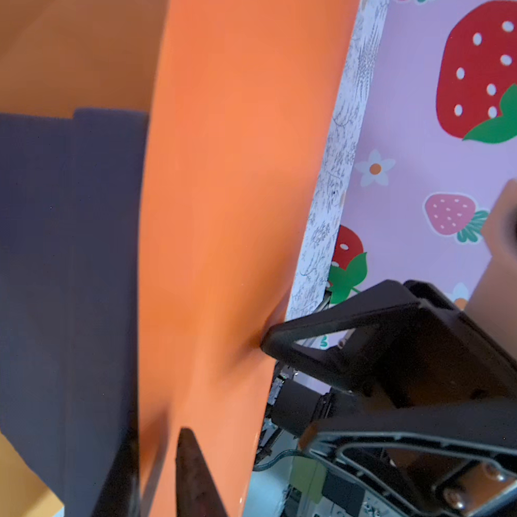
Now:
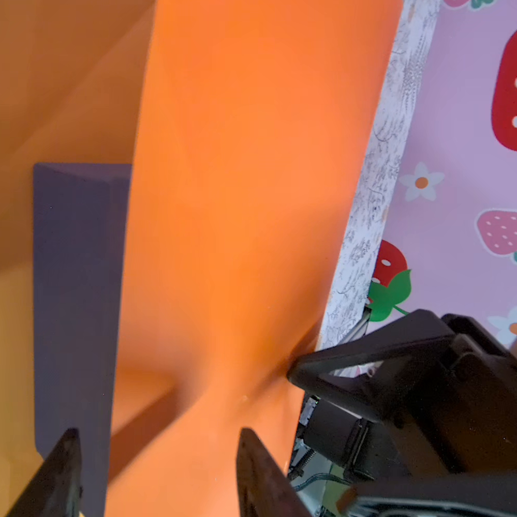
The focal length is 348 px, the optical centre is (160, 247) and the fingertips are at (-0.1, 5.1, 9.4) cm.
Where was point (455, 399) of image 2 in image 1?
[417, 360]
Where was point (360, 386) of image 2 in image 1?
[331, 358]
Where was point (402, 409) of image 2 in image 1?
[370, 378]
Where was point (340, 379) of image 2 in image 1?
[312, 350]
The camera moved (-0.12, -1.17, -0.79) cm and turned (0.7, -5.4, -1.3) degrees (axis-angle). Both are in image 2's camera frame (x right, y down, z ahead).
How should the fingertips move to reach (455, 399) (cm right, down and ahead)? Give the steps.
In image 1: (417, 360)
Lens distortion: small, but non-square pixels can throw off triangulation
Estimated depth ~ 17.0 cm
Right of the camera ~ 14.5 cm
Down from the camera ~ 6.9 cm
From the fingertips = (right, down, depth) - fingertips = (14.5, 6.9, 17.0) - (-0.1, 5.1, 9.4) = (14.6, 1.8, 7.6) cm
Between the fingers? no
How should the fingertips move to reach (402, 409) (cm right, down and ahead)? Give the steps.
In image 1: (370, 378)
Lens distortion: small, but non-square pixels can throw off triangulation
Estimated depth ~ 19.0 cm
Right of the camera ~ 13.3 cm
Down from the camera ~ 8.3 cm
From the fingertips = (right, down, depth) - fingertips = (13.3, 8.3, 19.0) - (-0.1, 5.1, 9.4) = (13.4, 3.2, 9.6) cm
Between the fingers? no
